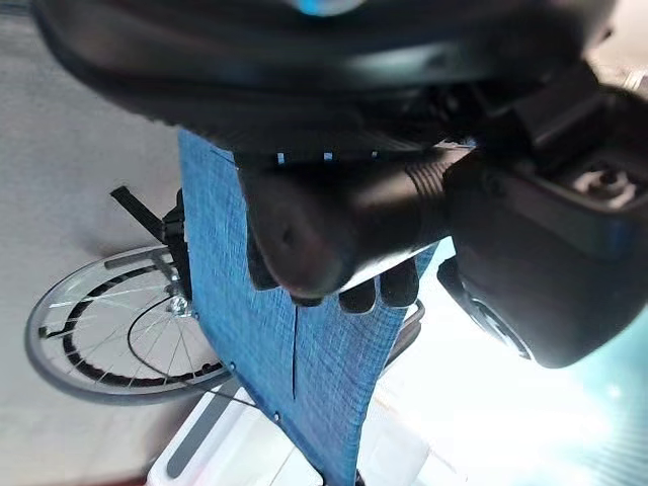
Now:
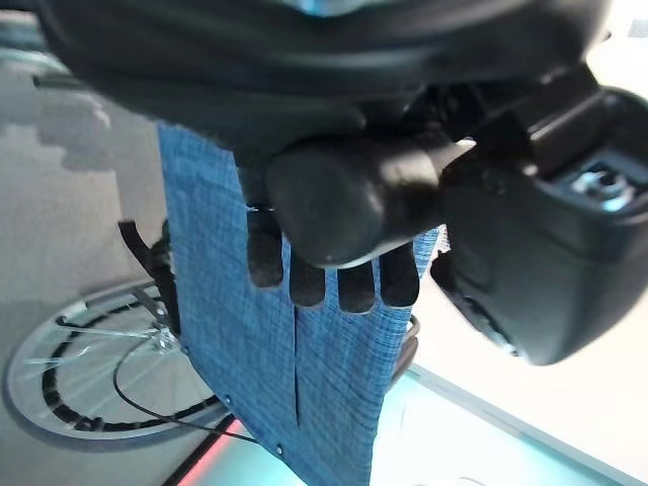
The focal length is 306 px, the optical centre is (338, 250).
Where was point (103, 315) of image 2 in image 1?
[121, 276]
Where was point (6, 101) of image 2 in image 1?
[30, 59]
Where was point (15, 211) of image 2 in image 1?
[38, 169]
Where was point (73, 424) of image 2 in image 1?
[87, 375]
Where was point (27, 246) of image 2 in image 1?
[50, 204]
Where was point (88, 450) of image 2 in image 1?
[100, 400]
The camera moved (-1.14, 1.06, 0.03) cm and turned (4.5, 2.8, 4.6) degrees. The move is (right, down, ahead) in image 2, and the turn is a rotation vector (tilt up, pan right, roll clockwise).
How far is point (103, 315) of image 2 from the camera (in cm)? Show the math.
Match in image 1: (121, 276)
Lens distortion: small
Without the rotation = (121, 276) rotated by (-4.5, -2.8, -4.6) degrees = (99, 321)
Parallax in y = 321 − 315 = 6 px, too small to triangulate
Depth ≈ 68.8 cm
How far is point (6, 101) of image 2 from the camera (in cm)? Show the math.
Match in image 1: (30, 59)
Lens distortion: small
Without the rotation = (30, 59) rotated by (-4.5, -2.8, -4.6) degrees = (-1, 108)
Parallax in x = -1 − 6 = -7 px, too small to triangulate
Depth ≈ 52.0 cm
